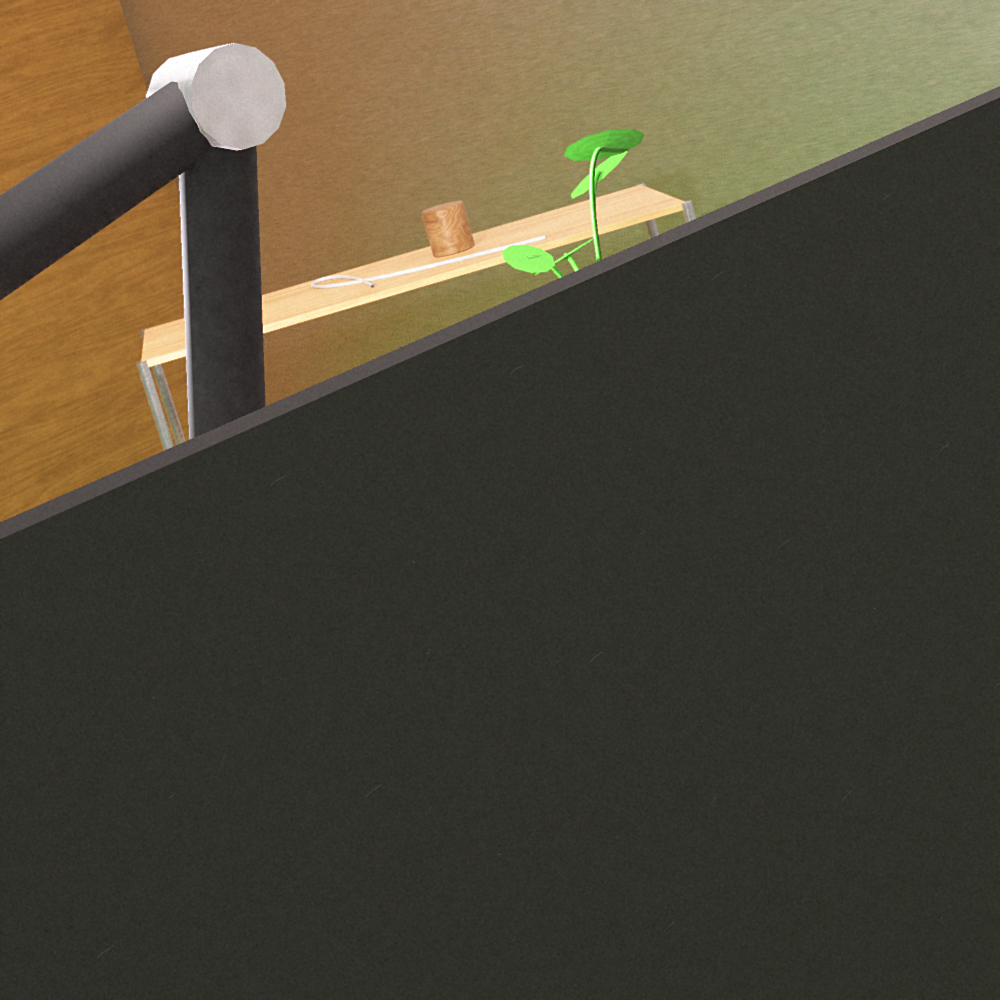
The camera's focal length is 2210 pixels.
Is the spot at (109, 144) less than 3 feet away from where the picture was taken?
no

Can you tell how far the spot at (190, 409) is from the camera?
4.5 feet

Please identify which of the spot at (166, 170) and the spot at (81, 452) is nearest the camera.
the spot at (166, 170)

